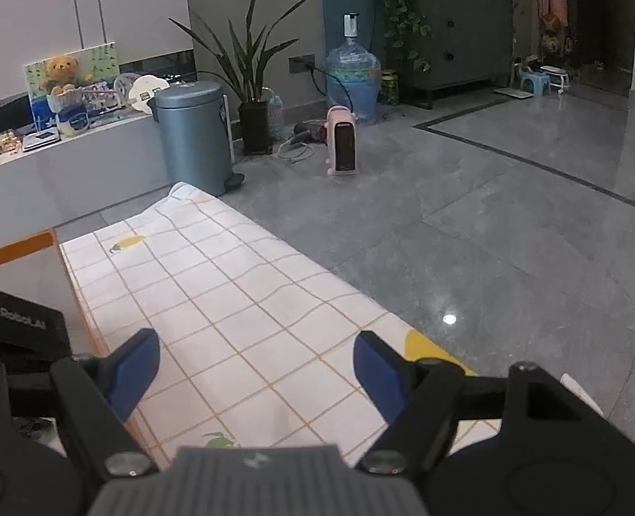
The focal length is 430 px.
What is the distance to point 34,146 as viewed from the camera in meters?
1.274

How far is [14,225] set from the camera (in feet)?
4.230

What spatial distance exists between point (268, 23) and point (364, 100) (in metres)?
0.633

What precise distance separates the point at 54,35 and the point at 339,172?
4.186 feet

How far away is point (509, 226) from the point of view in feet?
4.327

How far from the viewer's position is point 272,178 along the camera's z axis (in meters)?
1.664

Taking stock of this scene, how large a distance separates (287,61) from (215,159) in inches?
35.42

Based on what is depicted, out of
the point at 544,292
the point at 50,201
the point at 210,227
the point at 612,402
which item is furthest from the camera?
the point at 50,201

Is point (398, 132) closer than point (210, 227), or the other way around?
point (210, 227)

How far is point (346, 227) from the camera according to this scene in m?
1.347

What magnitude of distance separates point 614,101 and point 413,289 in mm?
3253

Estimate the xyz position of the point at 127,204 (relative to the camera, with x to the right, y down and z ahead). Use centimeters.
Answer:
(-71.8, -20.0, 153.4)

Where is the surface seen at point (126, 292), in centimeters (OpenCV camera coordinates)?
(-20.3, 3.9, 43.6)

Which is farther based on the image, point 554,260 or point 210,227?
point 554,260

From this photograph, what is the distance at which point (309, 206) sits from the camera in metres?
1.464

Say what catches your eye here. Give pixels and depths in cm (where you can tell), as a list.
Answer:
- pink heater (341, 145): 157.9 cm
- potted plant (253, 98): 181.9 cm
- grey pedal bin (195, 133): 141.6 cm
- water jug (352, 80)
- tablecloth (253, 302): 42.2 cm

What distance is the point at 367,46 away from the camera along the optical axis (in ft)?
7.654

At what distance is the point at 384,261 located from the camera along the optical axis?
46.88 inches
